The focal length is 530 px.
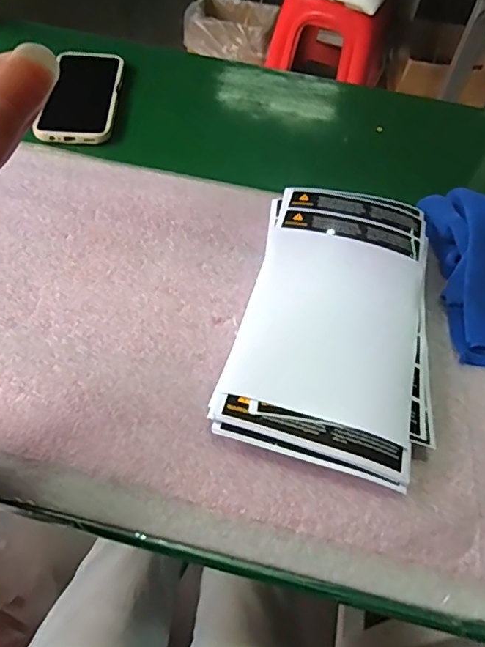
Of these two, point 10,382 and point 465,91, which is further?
point 465,91

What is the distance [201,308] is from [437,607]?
10.31 inches

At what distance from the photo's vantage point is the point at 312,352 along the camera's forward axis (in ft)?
1.253

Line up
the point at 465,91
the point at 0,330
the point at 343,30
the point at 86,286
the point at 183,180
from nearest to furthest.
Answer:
the point at 0,330 < the point at 86,286 < the point at 183,180 < the point at 465,91 < the point at 343,30

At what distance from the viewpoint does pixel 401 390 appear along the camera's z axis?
0.378 meters

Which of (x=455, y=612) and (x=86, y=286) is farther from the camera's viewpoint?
(x=86, y=286)

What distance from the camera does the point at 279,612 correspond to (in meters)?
0.570

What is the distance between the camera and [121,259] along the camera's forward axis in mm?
459

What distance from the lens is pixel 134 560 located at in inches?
21.70

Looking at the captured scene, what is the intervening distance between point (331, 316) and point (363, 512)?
137 millimetres

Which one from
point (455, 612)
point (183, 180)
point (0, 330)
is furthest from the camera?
point (183, 180)

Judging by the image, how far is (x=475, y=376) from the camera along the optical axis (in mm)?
427

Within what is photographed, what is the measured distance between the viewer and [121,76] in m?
0.632

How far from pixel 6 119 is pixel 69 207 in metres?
0.390

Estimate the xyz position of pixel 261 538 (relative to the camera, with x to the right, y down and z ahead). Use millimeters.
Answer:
(11, 134, 342)

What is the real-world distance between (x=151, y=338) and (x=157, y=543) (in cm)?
14.7

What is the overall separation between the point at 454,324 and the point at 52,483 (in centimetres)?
33.4

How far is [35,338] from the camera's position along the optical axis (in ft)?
1.302

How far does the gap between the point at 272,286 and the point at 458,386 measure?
164mm

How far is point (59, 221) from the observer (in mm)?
471

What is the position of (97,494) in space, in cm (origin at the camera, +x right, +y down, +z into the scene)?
(-9.5, 11.0, 34.8)

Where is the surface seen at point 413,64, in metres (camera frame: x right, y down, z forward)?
(0.537, -0.819, 1.633)
